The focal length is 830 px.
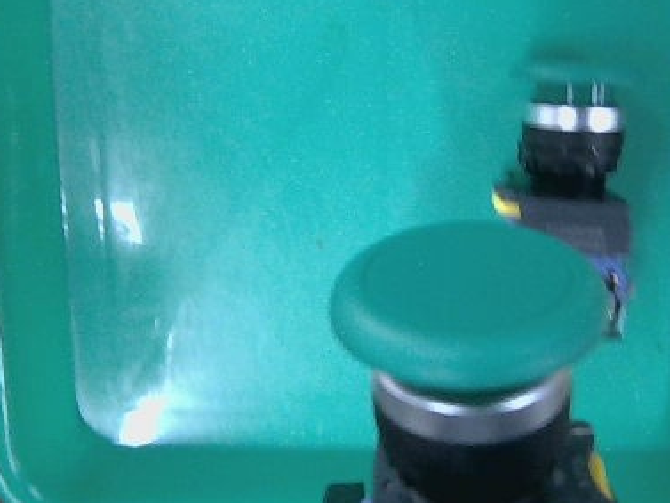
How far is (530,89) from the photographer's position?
25.2cm

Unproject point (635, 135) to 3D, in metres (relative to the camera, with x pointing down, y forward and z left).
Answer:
(-0.036, 0.251, -0.094)

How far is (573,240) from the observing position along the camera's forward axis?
0.753 feet

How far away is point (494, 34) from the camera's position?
25.0 cm

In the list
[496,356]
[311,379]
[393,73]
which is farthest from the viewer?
[311,379]

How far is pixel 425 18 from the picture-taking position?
251 millimetres

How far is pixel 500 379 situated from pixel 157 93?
18.5 centimetres

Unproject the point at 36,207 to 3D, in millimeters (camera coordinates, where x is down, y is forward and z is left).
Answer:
(-14, 266, 93)

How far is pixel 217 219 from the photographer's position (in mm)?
268

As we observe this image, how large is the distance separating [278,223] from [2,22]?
0.329 ft

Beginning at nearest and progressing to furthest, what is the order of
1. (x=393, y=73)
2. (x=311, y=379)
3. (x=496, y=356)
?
1. (x=496, y=356)
2. (x=393, y=73)
3. (x=311, y=379)

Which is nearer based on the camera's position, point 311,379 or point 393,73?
point 393,73

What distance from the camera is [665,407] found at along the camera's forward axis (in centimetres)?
26.6

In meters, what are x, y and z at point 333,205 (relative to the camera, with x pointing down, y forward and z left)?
(-0.015, 0.264, 0.000)

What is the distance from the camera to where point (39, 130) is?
0.264m

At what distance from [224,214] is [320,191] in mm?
32

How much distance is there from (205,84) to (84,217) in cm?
5.8

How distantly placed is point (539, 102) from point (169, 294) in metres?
0.132

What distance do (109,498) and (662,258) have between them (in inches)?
7.53

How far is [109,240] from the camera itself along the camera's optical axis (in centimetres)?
27.2

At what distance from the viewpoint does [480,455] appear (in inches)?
4.54

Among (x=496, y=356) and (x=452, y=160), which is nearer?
(x=496, y=356)

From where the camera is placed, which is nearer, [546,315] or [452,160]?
[546,315]
